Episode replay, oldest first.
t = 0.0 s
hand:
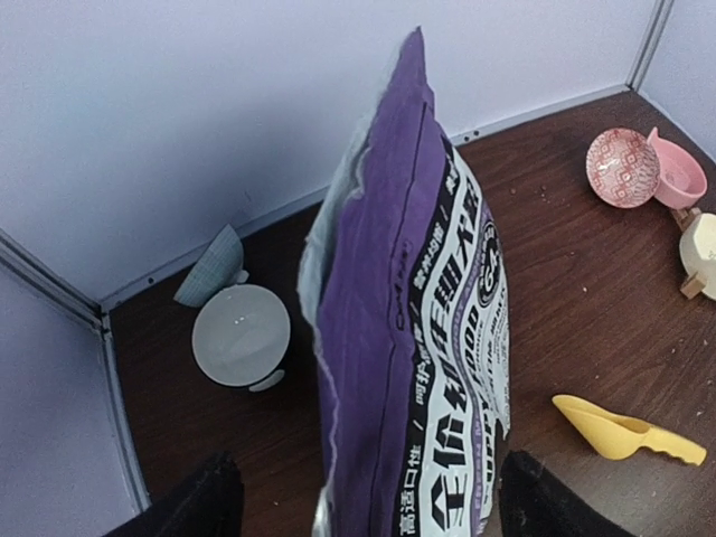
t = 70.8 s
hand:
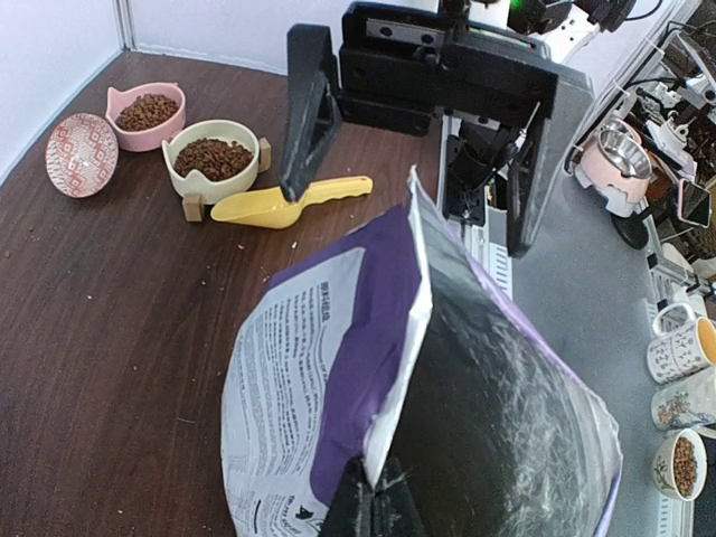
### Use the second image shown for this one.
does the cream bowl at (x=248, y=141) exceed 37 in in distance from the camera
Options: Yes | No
No

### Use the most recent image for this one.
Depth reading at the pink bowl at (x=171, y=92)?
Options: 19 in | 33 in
19 in

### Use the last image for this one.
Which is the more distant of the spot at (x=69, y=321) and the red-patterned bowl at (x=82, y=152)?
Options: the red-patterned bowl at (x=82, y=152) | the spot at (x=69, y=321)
the red-patterned bowl at (x=82, y=152)

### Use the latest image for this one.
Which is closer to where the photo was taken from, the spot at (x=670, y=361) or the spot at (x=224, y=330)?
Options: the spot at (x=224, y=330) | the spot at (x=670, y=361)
the spot at (x=224, y=330)

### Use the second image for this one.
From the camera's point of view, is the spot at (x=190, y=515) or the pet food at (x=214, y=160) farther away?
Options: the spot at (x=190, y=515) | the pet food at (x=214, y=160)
the pet food at (x=214, y=160)

